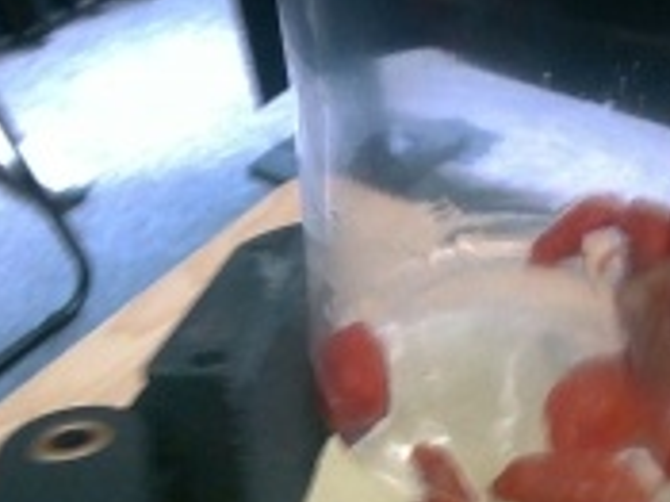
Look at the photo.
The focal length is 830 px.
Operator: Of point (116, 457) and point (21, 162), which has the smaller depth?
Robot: Point (116, 457).
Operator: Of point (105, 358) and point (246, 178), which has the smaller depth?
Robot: Point (105, 358).
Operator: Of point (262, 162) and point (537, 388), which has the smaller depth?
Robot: Point (537, 388).
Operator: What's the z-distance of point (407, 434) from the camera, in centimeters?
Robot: 8.4 cm.
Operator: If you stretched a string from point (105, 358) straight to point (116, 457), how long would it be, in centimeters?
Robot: 39.6 cm.
